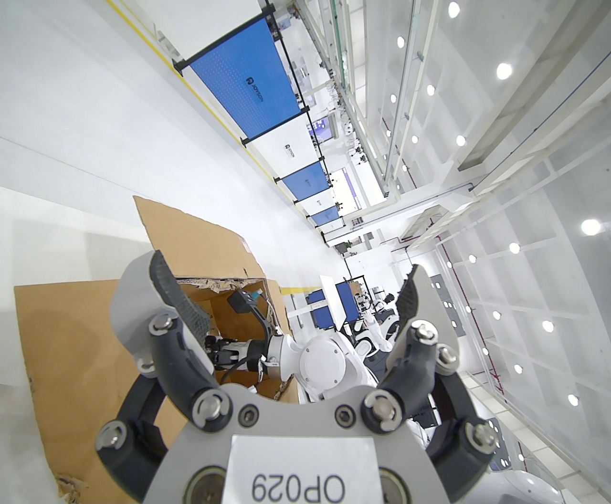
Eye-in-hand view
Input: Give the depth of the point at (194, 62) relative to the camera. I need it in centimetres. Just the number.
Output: 238.9
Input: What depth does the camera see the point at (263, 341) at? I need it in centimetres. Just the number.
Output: 40.4
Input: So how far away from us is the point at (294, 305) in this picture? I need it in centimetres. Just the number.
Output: 325.2
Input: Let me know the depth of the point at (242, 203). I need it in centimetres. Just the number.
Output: 282.1
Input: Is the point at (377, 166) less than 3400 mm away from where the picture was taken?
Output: no
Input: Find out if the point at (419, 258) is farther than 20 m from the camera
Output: no
